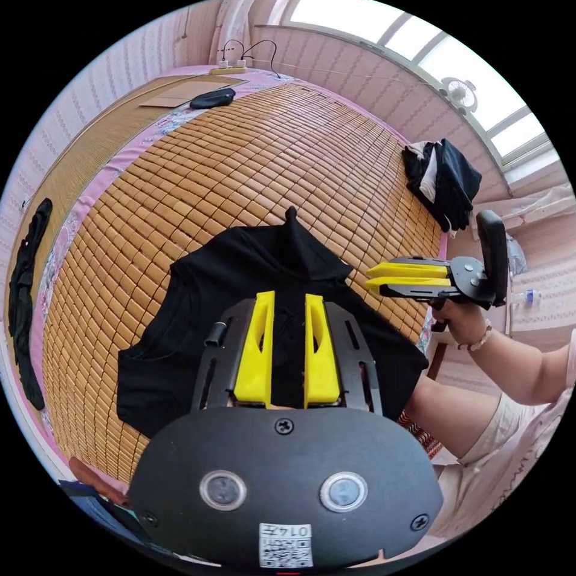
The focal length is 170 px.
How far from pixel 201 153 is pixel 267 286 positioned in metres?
0.373

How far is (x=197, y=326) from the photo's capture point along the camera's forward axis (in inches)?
10.12

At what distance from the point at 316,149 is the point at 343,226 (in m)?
0.256

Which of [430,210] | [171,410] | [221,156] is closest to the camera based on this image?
[171,410]

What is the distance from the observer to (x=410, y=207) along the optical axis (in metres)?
0.416

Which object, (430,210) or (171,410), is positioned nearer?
(171,410)

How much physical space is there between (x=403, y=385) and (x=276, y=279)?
14.80 inches

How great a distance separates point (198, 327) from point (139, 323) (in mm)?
119

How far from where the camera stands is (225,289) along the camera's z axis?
0.276 metres

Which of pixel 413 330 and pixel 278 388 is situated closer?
pixel 278 388

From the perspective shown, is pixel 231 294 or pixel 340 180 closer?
pixel 231 294

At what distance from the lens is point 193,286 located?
0.867 ft

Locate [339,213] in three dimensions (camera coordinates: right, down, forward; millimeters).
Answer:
(114, -166, 350)

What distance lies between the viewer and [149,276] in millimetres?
249

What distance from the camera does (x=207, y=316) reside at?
263 millimetres

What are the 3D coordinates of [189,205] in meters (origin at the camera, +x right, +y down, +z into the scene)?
(-0.197, -0.166, 0.284)

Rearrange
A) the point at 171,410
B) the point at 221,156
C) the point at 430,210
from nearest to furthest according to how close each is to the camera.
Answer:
the point at 171,410
the point at 221,156
the point at 430,210

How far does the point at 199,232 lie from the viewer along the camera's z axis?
11.09 inches

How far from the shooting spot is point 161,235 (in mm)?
264

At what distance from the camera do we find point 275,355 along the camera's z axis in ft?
0.890

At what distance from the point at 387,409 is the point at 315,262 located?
363 millimetres

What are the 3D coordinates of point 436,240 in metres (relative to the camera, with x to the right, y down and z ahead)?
(0.493, -0.163, 0.422)

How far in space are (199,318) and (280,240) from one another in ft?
0.644
